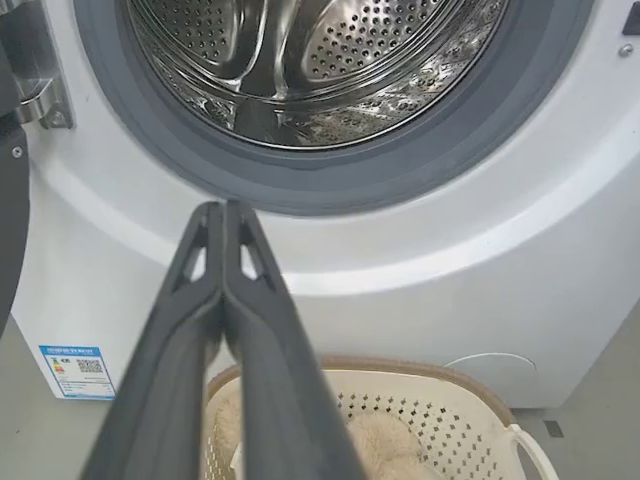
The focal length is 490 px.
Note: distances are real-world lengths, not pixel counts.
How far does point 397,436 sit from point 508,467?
0.106 m

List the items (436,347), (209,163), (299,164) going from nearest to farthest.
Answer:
(209,163) → (299,164) → (436,347)

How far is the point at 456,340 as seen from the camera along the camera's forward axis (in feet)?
1.733

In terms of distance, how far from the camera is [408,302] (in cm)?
48.2

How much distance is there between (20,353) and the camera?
0.647 m

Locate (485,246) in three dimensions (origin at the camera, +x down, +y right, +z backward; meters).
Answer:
(0.004, 0.139, -0.449)

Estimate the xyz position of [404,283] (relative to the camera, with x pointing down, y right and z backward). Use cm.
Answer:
(3.9, 7.3, -46.6)

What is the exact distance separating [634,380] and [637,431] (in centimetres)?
7.6

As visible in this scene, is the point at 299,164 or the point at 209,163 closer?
the point at 209,163

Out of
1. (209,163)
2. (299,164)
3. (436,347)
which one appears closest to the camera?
(209,163)

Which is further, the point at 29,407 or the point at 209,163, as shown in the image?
the point at 29,407

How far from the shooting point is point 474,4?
65.4 cm

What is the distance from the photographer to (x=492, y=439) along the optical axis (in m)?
0.501

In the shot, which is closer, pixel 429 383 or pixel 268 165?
pixel 268 165

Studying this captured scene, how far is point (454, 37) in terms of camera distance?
0.663m

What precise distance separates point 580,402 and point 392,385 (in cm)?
29.5

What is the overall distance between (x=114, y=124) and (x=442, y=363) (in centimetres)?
41.1

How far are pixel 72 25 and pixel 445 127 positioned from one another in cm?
30.1

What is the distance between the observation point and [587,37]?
13.46 inches

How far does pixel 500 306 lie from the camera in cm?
49.3

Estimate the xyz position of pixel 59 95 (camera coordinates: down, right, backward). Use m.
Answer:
(-0.106, -0.192, -0.326)

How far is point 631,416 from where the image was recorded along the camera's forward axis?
26.41 inches

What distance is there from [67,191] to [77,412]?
1.185 ft
